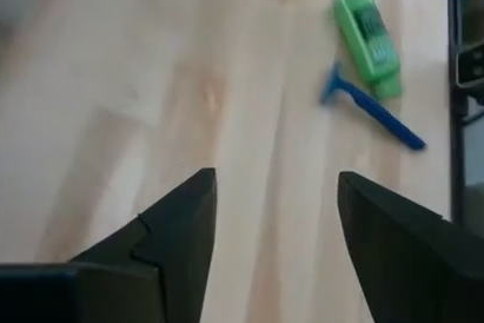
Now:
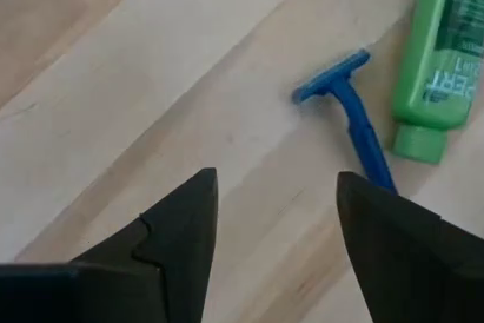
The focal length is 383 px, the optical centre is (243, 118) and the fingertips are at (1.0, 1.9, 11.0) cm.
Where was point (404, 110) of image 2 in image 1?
[371, 76]
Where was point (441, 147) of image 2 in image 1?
[398, 84]
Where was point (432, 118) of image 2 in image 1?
[385, 72]
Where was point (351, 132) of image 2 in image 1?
[357, 101]
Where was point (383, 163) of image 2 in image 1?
[380, 107]
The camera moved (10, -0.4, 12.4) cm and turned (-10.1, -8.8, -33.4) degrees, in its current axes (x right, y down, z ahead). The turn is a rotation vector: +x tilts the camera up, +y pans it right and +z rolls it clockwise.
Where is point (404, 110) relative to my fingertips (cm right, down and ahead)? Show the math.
Match in image 1: (371, 76)
Lens distortion: small
With the camera's turn undone = (371, 76) rotated by (10.1, 8.8, 33.4) degrees = (463, 108)
Shift in x = 463 - 404 = 59 px
Pixels from centre = 463 - 243 = 220 px
Depth = (focal length * move right - pixels from centre * move ahead) / shift = (383 * 10 - 220 * 12.4) / 59 = (3830 - 2728) / 59 = 1102 / 59 = 18.7 cm
Right of the camera = (x - centre x) * depth / focal length = (404 - 243) * 18.7 / 383 = 7.9 cm
Down from the camera = (y - centre y) * depth / focal length = (110 - 118) * 18.7 / 383 = -0.4 cm
Offset = (right, down, depth) - fingertips = (7.9, -0.4, 18.7) - (1.0, 1.9, 11.0) = (6.9, -2.3, 7.7) cm
Between the fingers? no
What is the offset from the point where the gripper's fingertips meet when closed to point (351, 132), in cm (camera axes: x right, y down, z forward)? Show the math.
Match in image 1: (357, 101)
Lens distortion: small
With the camera's turn undone = (357, 101) rotated by (10.1, 8.8, 33.4) degrees = (432, 121)
Shift in x = 432 - 351 = 81 px
Pixels from centre = 432 - 243 = 189 px
Depth = (focal length * move right - pixels from centre * move ahead) / shift = (383 * 10 - 189 * 12.4) / 81 = (3830 - 2343.6) / 81 = 1486.4 / 81 = 18.4 cm
Right of the camera = (x - centre x) * depth / focal length = (351 - 243) * 18.4 / 383 = 5.2 cm
Down from the camera = (y - centre y) * depth / focal length = (132 - 118) * 18.4 / 383 = 0.7 cm
Offset = (right, down, depth) - fingertips = (5.2, 0.7, 18.4) - (1.0, 1.9, 11.0) = (4.2, -1.2, 7.4) cm
Between the fingers? no
